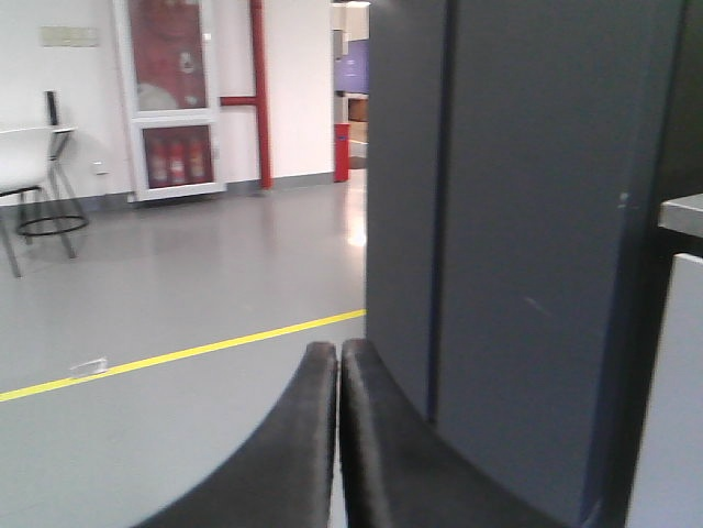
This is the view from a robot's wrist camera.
1. From the camera, how far is the spot at 620,417 in m? Reply in plain English.
Maybe 0.96 m.
2. Depth-wise, the spot at 424,89 or the spot at 344,330: which comes first? Reply in plain English.
Closer: the spot at 424,89
3. Distance from camera to the spot at 425,42: does it exceed 2 m?
No.
